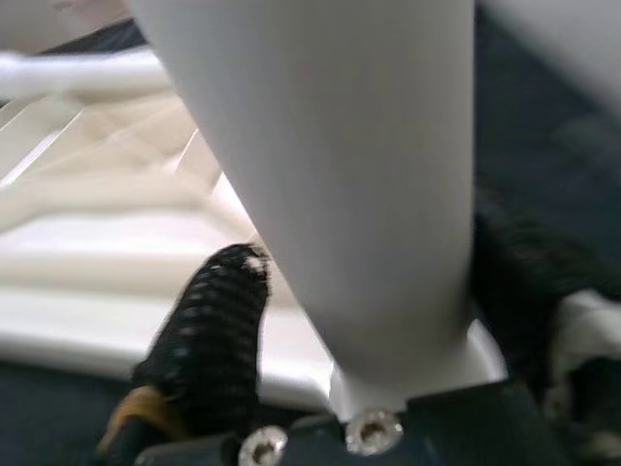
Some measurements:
The surface at (301,207) sits 61 mm from the camera.
The depth of the surface at (259,322) is 83 mm.
The surface at (533,264) and the surface at (297,97) are 46 mm apart.
Relative to the camera, the surface at (297,97) sits at a depth of 51 mm.
distance from the surface at (259,322) to the surface at (149,405) is roughly 26 mm
From the viewpoint of this photo, the surface at (149,405) is 64 mm away.
From the surface at (279,235) to the surface at (301,207) it is 6 mm.
